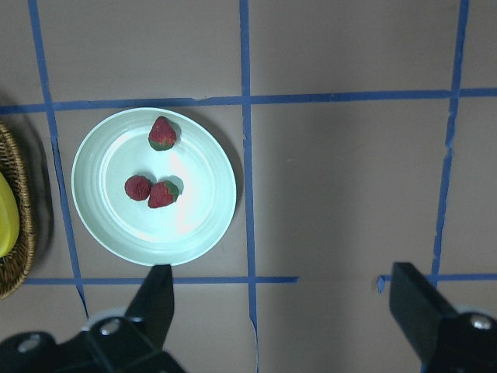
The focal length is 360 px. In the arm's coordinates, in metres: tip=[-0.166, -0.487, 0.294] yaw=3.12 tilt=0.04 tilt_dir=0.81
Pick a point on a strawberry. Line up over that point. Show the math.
Strawberry: pixel (161, 136)
Spot straight below the gripper: (274, 162)
Gap right in the picture ~ -0.127 m
Gap up in the picture ~ 0.036 m
Picture right, in the arm's axes = (cos(yaw), sin(yaw)) = (cos(3.12), sin(3.12)) = (-1.000, 0.022)
Picture up, in the arm's axes = (-sin(yaw), cos(yaw)) = (-0.022, -1.000)
Move = gap right * picture right + gap up * picture up = -0.127 * (-1.000, 0.022) + 0.036 * (-0.022, -1.000) = (0.126, -0.039) m
Goal = tip + move = (-0.166, -0.487) + (0.126, -0.039) = (-0.040, -0.526) m
Length of the move = sqrt(0.126**2 + (-0.039)**2) = 0.132 m
Lined up to begin with (within 0.02 m)? 0.132 >= 0.02, so no
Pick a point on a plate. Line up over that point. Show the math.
Plate: pixel (175, 233)
Spot straight below the gripper: (274, 162)
Gap right in the picture ~ -0.127 m
Gap up in the picture ~ -0.090 m
Picture right, in the arm's axes = (cos(yaw), sin(yaw)) = (cos(3.12), sin(3.12)) = (-1.000, 0.022)
Picture up, in the arm's axes = (-sin(yaw), cos(yaw)) = (-0.022, -1.000)
Move = gap right * picture right + gap up * picture up = -0.127 * (-1.000, 0.022) + (-0.090) * (-0.022, -1.000) = (0.129, 0.087) m
Goal = tip + move = (-0.166, -0.487) + (0.129, 0.087) = (-0.037, -0.400) m
Length of the move = sqrt(0.129**2 + 0.087**2) = 0.156 m
Lined up to begin with (within 0.02 m)? 0.156 >= 0.02, so no
